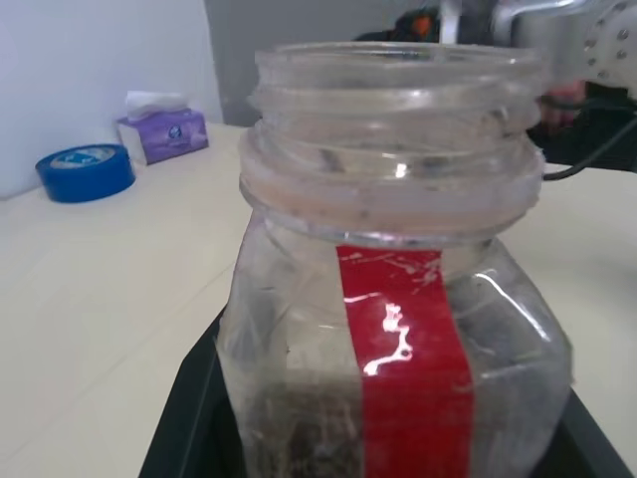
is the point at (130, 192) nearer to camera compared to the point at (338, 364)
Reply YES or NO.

NO

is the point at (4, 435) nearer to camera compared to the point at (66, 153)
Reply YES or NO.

YES

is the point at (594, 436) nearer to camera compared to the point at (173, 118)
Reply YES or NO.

YES

